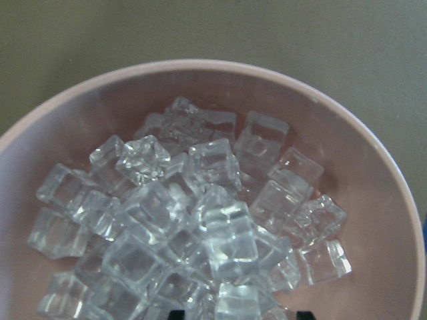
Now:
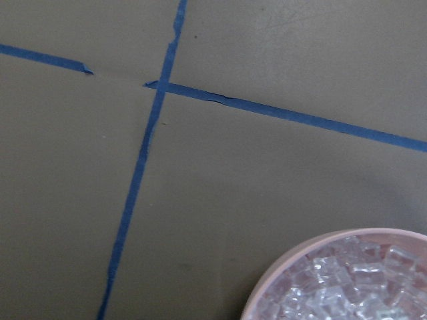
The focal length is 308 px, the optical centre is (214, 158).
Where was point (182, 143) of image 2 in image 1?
out of view
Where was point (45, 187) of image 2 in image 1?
out of view
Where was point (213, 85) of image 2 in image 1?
out of view
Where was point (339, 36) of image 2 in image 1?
out of view
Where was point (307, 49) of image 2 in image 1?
out of view
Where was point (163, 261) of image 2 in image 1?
out of view
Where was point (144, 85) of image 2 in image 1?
out of view
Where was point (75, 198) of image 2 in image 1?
out of view
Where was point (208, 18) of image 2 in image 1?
out of view
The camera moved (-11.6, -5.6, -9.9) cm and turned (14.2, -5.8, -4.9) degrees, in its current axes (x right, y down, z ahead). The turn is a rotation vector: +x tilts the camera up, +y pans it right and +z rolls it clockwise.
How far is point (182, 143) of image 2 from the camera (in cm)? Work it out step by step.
In image 1: out of view, so can't triangulate
Estimated depth ≈ 31.5 cm
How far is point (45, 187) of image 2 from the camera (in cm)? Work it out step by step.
In image 1: out of view, so can't triangulate
Estimated depth ≈ 31.5 cm
